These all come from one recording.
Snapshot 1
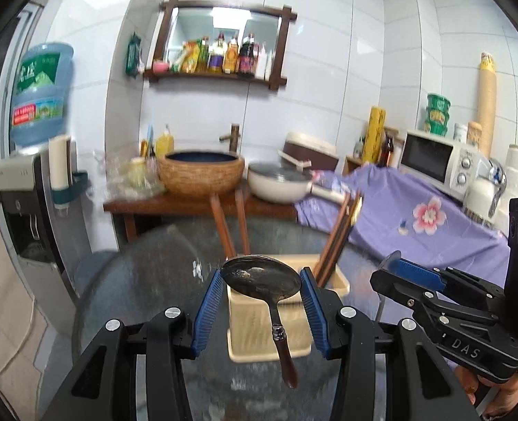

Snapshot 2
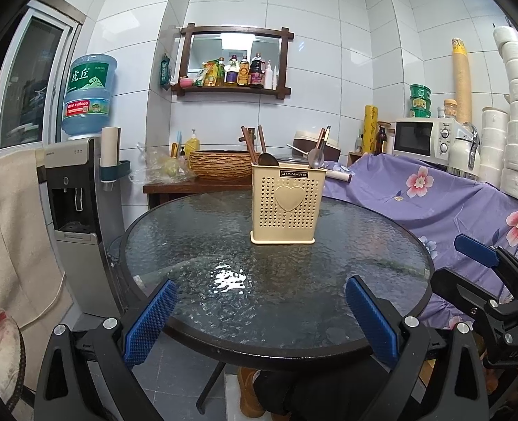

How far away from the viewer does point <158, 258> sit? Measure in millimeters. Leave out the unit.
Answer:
344
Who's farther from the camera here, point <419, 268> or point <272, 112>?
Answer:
point <272, 112>
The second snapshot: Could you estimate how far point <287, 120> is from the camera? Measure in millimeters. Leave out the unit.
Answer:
1339
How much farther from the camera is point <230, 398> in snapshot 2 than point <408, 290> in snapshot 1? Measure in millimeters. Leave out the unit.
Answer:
452
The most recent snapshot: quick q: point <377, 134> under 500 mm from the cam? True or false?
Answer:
False
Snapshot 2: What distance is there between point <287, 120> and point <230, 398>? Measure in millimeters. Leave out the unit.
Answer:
1569
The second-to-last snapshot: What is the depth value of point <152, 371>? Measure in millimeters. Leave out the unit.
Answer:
45
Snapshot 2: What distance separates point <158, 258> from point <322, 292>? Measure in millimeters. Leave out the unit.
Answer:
284
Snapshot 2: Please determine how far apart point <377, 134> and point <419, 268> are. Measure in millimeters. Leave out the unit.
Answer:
1115
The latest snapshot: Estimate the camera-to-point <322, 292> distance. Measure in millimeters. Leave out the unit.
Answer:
283
